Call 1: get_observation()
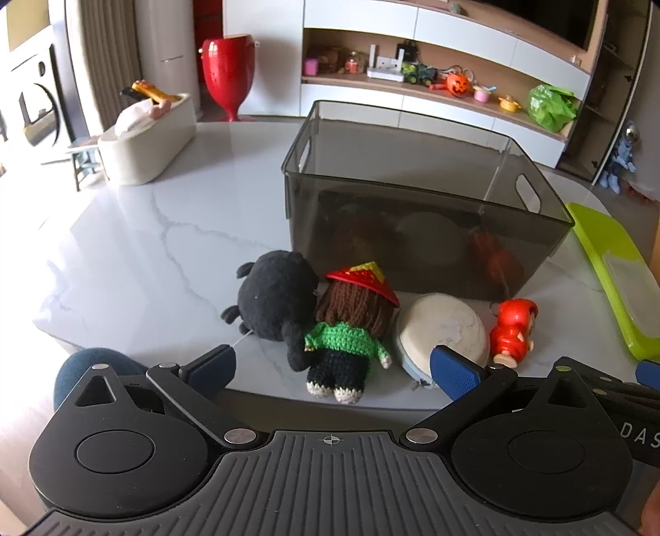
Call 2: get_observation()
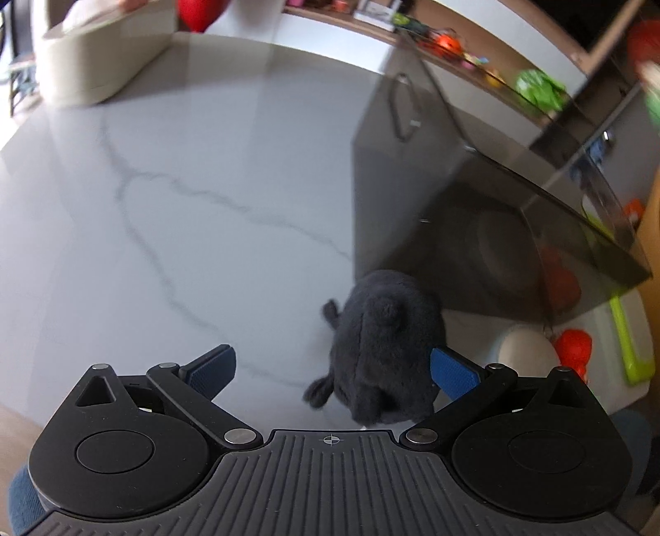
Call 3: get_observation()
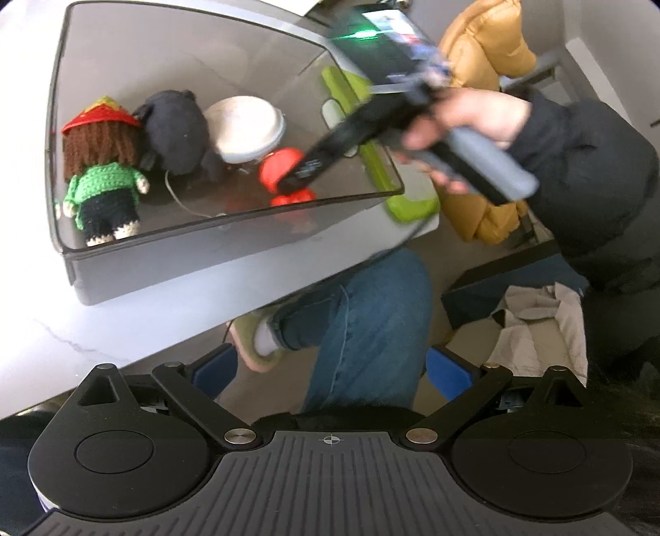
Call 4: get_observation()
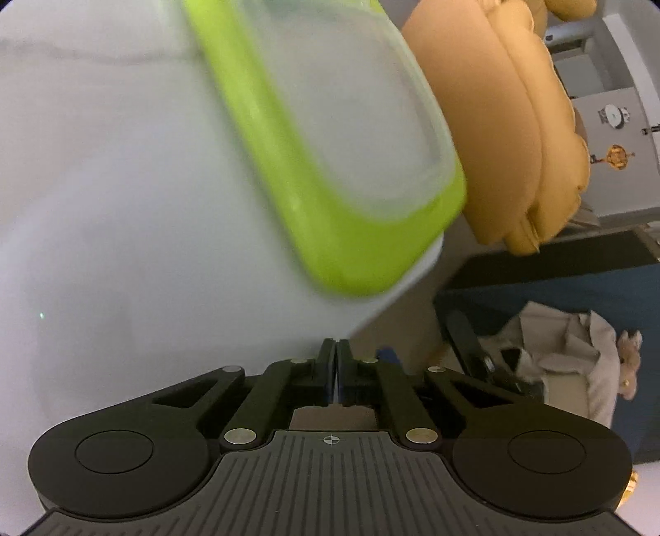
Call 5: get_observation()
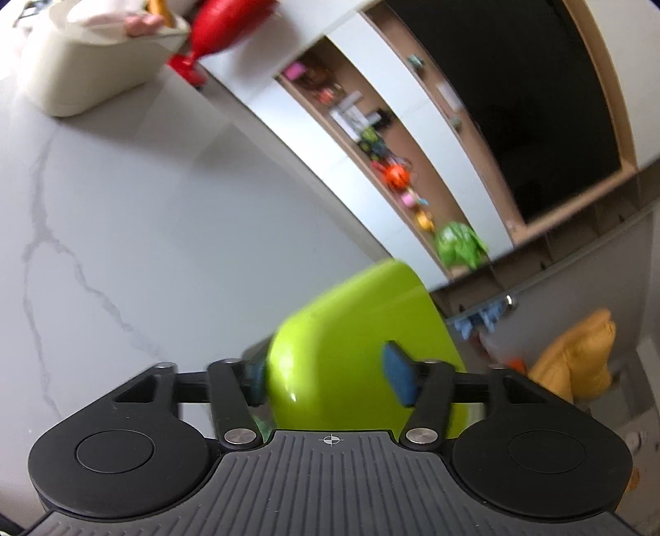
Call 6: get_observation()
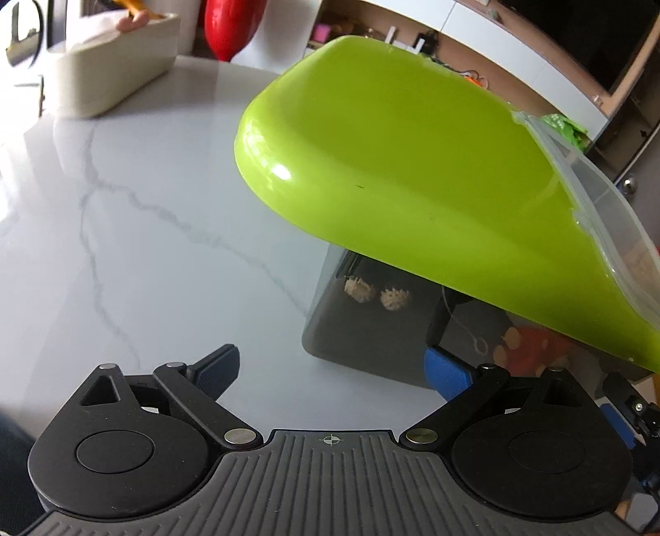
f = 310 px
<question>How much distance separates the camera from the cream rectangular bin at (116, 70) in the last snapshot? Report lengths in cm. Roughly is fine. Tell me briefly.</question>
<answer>Estimated at 26 cm.</answer>
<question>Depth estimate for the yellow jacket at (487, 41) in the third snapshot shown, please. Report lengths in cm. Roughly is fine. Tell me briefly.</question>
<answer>Around 78 cm.</answer>
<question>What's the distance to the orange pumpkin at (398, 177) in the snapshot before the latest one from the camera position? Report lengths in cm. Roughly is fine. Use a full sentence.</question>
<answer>The camera is 168 cm from the orange pumpkin at (398, 177) in the snapshot before the latest one.</answer>
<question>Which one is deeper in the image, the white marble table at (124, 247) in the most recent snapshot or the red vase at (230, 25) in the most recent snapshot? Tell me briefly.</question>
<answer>The red vase is the farther one.</answer>
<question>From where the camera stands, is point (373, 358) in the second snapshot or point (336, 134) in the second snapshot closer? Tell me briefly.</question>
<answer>Going with point (373, 358) in the second snapshot.</answer>
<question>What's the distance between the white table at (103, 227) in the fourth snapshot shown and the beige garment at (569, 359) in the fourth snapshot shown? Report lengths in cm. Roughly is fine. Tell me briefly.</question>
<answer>90 cm or so.</answer>
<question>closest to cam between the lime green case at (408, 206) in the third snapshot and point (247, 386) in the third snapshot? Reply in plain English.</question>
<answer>Going with the lime green case at (408, 206) in the third snapshot.</answer>
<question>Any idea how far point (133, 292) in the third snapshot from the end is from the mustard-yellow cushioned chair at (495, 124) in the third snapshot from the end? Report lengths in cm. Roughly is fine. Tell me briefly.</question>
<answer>Looks like 52 cm.</answer>
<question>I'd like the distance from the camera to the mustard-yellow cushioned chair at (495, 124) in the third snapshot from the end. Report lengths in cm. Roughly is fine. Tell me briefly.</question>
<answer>Depth: 40 cm.</answer>
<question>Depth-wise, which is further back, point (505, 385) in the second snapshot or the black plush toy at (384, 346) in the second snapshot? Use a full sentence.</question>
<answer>The black plush toy at (384, 346) in the second snapshot is more distant.</answer>
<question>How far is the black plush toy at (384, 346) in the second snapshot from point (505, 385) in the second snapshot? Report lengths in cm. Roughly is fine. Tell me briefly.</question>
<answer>It comes to 6 cm.</answer>
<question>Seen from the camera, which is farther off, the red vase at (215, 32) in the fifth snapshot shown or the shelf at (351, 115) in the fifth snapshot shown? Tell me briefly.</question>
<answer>the shelf</answer>
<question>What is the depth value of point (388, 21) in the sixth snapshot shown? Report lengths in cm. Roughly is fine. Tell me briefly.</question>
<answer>I'd say 123 cm.</answer>
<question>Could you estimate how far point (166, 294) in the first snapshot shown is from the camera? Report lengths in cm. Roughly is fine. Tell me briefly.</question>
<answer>I'd estimate 32 cm.</answer>
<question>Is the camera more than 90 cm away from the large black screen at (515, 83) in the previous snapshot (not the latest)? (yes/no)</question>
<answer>Yes</answer>
